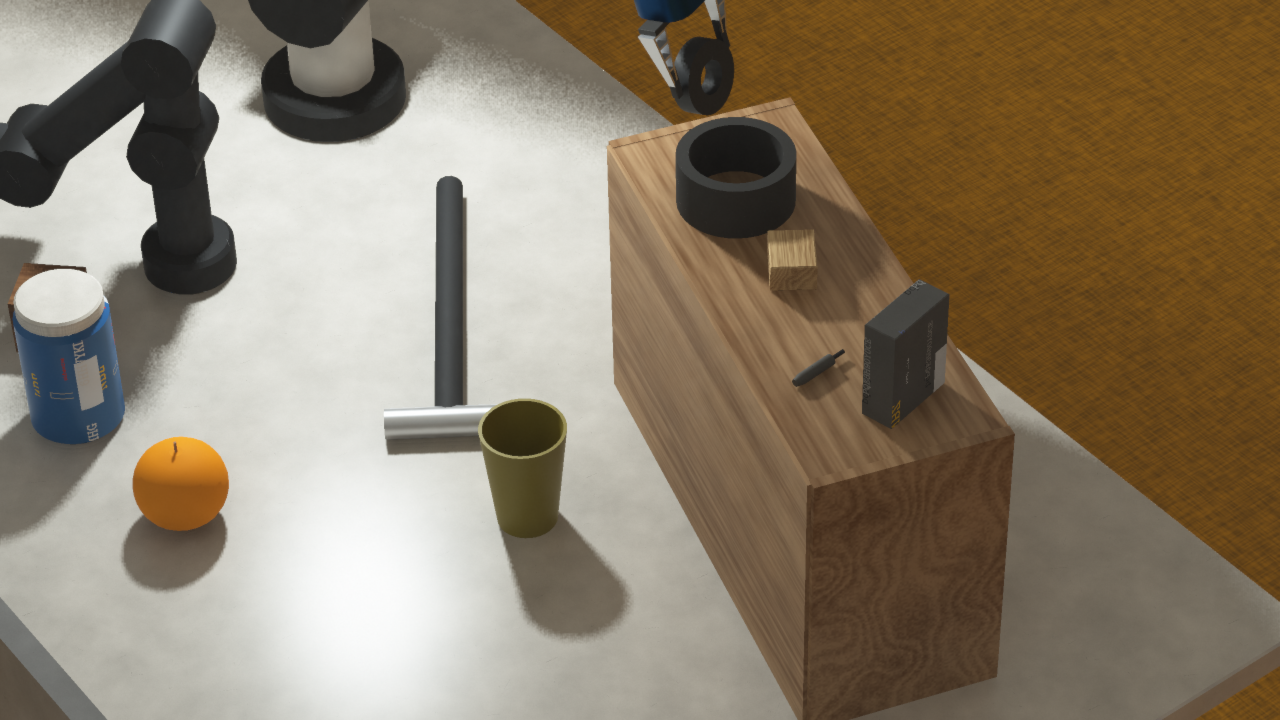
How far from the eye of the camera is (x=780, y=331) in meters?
2.676

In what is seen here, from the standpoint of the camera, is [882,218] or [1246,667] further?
[882,218]

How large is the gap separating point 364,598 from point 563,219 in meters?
0.513

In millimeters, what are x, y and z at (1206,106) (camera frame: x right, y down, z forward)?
(726, -325, 4424)

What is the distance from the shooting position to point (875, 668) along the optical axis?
8.855 ft

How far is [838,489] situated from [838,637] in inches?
6.25

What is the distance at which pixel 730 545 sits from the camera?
9.161ft

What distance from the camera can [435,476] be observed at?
2945 millimetres

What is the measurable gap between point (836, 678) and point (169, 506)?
1.906ft

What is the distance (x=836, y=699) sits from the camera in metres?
2.706

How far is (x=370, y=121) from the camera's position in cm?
328.9

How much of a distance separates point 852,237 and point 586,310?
0.411 metres

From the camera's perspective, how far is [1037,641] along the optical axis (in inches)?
109.74

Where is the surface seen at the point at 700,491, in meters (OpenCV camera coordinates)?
(0.050, 0.108, 2.840)

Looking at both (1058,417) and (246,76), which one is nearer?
(246,76)

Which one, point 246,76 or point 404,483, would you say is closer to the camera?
point 404,483

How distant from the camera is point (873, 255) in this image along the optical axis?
2.743 m

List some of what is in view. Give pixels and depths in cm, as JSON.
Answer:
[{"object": "jar", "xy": [68, 356], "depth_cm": 291.0}, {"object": "box", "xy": [905, 353], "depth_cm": 255.3}]
